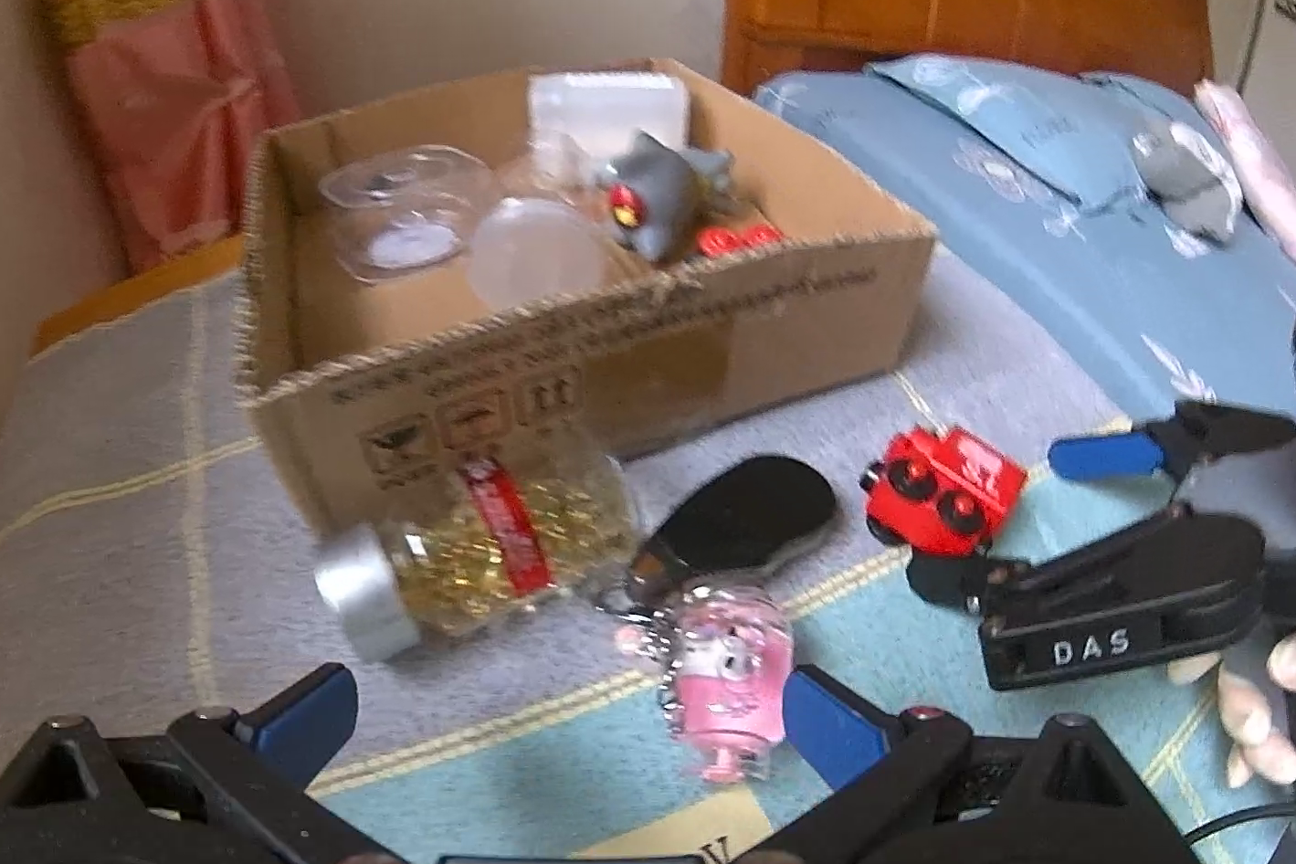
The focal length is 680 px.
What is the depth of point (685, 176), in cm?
27.3
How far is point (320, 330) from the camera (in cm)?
27.8
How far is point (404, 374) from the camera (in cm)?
18.0
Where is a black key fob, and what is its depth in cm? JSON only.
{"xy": [763, 512], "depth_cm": 21.6}
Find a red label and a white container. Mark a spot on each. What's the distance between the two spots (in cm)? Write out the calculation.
Red label: at (494, 492), depth ≈ 18.7 cm
White container: at (585, 121), depth ≈ 31.8 cm
Gap across the image ≈ 20.1 cm
Depth gap = 31.8 − 18.7 = 13.1 cm
Straight-line distance = √(gap across the image² + depth gap²) = √(20.1² + 13.1²) = 24.0 cm
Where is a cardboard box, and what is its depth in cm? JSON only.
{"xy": [367, 389], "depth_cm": 17.9}
